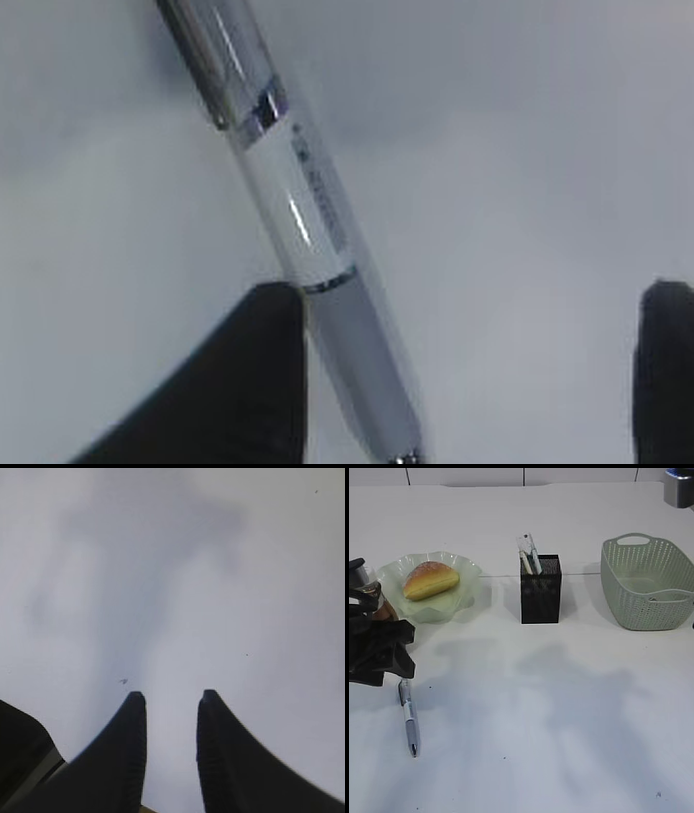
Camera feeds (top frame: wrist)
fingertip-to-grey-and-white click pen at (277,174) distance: 3.3 inches.
